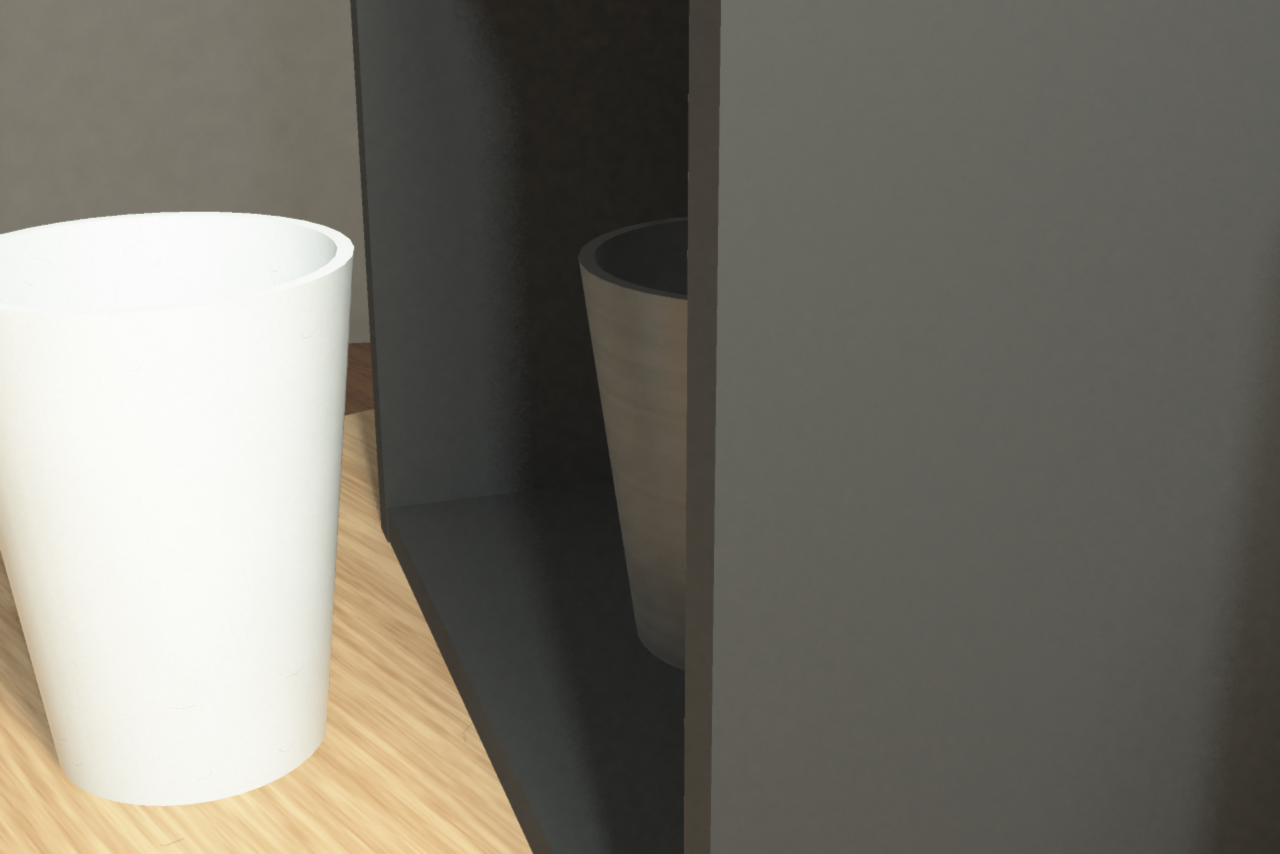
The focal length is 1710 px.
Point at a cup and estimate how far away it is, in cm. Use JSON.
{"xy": [175, 491], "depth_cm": 29.2}
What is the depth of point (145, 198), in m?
3.54
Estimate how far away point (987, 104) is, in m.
0.18
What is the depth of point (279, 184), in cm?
357.7
